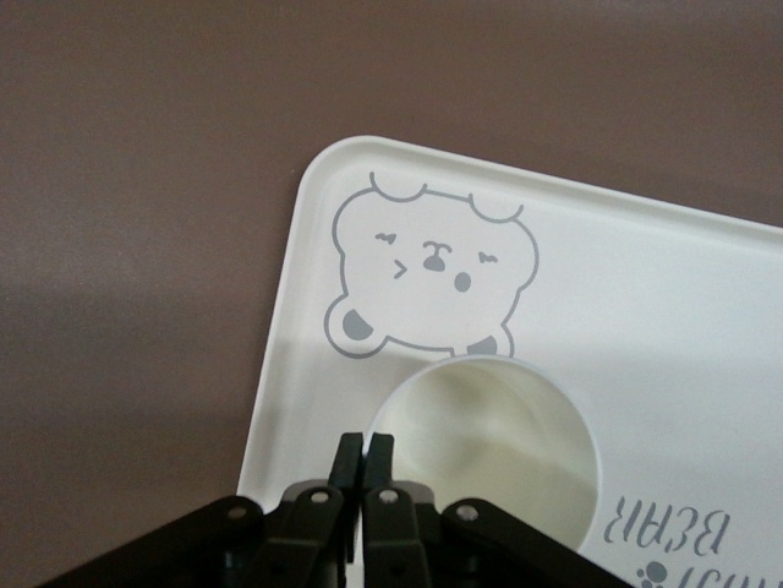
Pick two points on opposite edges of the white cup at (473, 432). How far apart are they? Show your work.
Actual size ≈ 9.3 cm
Edges: (382, 405), (596, 470)
Apparent size = √((596 - 382)² + (470 - 405)²) = 224 px
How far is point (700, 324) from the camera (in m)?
0.24
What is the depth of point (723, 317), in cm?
24.6
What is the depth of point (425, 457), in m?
0.22
